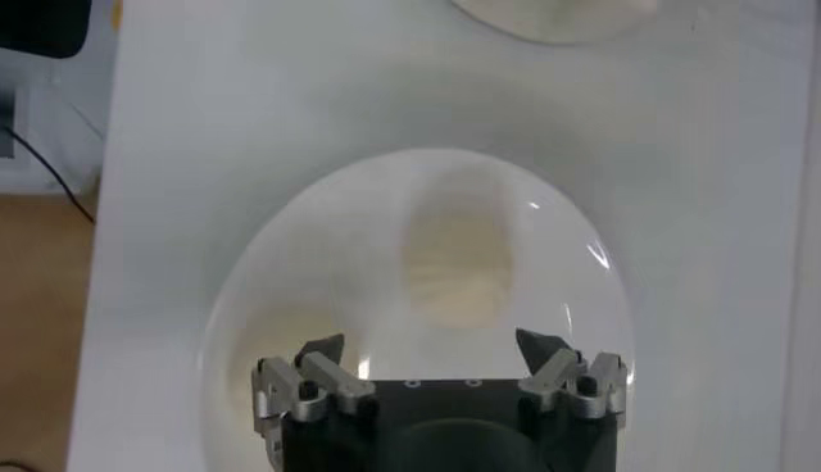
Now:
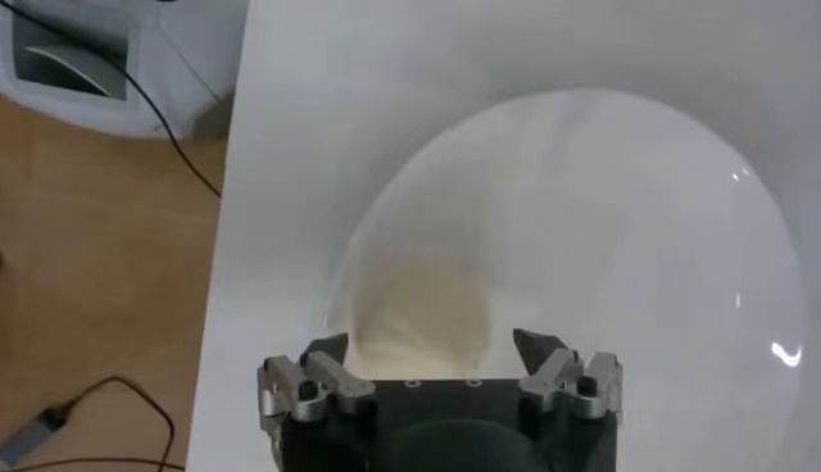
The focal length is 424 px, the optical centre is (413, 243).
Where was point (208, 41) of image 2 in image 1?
[107, 99]
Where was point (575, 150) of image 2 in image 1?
[422, 195]
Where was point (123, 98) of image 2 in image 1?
[10, 156]
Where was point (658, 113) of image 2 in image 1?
[486, 162]
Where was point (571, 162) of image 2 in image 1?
[420, 205]
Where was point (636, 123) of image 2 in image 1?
[469, 171]
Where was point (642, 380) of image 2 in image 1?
hidden
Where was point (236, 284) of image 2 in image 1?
[112, 336]
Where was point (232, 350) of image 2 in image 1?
[109, 403]
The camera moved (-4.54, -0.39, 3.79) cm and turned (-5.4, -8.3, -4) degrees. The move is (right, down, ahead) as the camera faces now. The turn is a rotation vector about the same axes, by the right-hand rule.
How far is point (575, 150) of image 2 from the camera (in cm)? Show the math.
In image 1: (422, 195)
Lens distortion: small
Without the rotation = (422, 195) rotated by (5.4, 8.3, 4) degrees = (490, 156)
Shift in x = 490 − 575 = -85 px
Pixels from centre = 490 − 413 = 77 px
Depth = (focal length × move right − pixels from centre × move ahead) / shift = (424 × (-4.54) − 77 × 3.79) / (-85) = (-1924.96 − 291.83) / (-85) = -2216.79 / (-85) = 26.1 cm
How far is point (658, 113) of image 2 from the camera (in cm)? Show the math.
In image 1: (486, 162)
Lens distortion: small
Without the rotation = (486, 162) rotated by (5.4, 8.3, 4) degrees = (561, 124)
Shift in x = 561 − 658 = -97 px
Pixels from centre = 561 − 413 = 148 px
Depth = (focal length × move right − pixels from centre × move ahead) / shift = (424 × (-4.54) − 148 × 3.79) / (-97) = (-1924.96 − 560.92) / (-97) = -2485.88 / (-97) = 25.6 cm
